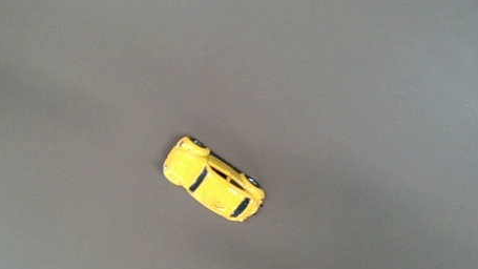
Input: Determine whether the yellow beetle car is narrower than 3 in. (yes/no)
Output: yes
Input: How long is the yellow beetle car in reality in inches?
Output: 4.1
